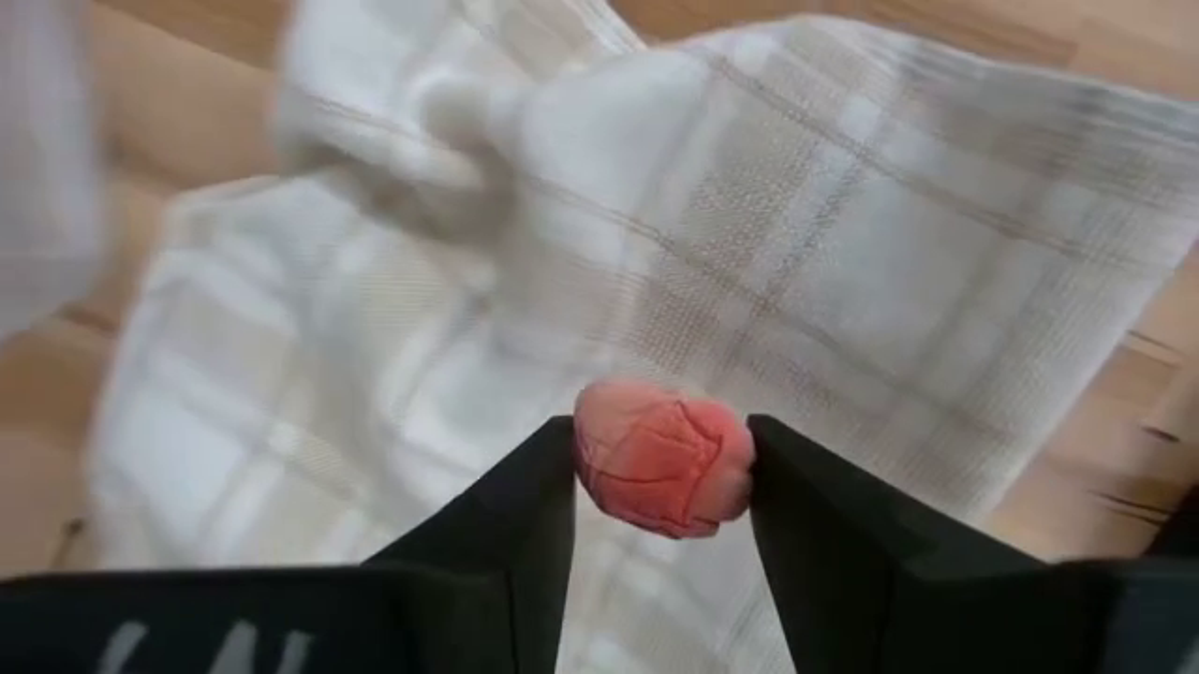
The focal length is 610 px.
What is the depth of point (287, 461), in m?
0.16
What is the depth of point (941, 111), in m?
0.12
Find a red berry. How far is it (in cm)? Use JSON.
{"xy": [660, 459], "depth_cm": 9.5}
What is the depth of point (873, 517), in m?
0.07
